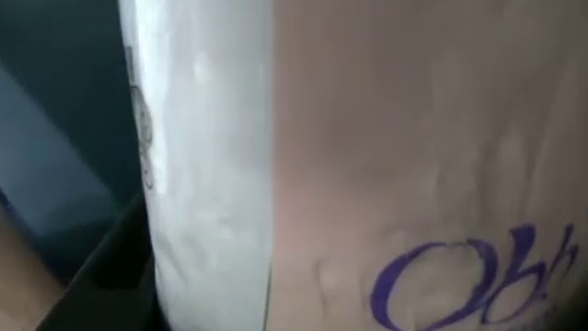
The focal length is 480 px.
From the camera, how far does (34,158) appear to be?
1.409ft

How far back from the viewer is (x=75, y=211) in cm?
39.6

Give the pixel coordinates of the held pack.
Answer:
(420, 120)

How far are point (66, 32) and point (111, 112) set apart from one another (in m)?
0.152

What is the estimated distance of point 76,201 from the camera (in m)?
0.402

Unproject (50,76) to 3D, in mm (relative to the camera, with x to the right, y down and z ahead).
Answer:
(-252, -92, 497)

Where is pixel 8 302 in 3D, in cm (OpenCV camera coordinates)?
(-12.0, 5.7, 20.2)

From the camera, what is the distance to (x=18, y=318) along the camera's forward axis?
0.688 feet

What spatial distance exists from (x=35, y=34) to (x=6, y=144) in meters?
0.169

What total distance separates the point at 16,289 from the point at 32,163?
0.250 meters

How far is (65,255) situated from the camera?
37.1 cm

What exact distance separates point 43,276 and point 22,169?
0.722 ft

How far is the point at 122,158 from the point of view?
0.430 metres

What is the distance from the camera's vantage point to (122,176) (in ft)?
1.369

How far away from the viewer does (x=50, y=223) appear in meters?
0.389
